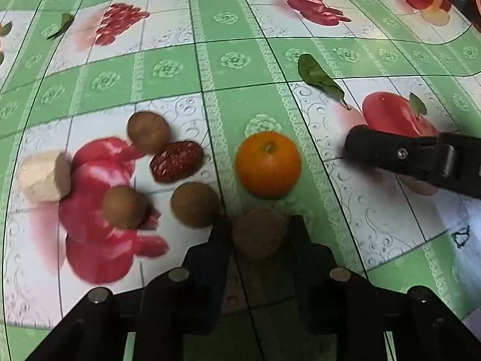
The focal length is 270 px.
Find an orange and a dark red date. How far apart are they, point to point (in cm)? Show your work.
Orange: at (268, 161), depth ≈ 12.2 cm
Dark red date: at (179, 159), depth ≈ 13.2 cm
Difference in the image plane ≈ 4.3 cm
Depth difference = 13.2 - 12.2 = 1.0 cm
Distance = √(difference in the image plane² + depth difference²) = √(4.3² + 1.0²) = 4.4 cm
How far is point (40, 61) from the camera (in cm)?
18.6
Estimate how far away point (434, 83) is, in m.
0.221
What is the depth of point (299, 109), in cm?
17.7
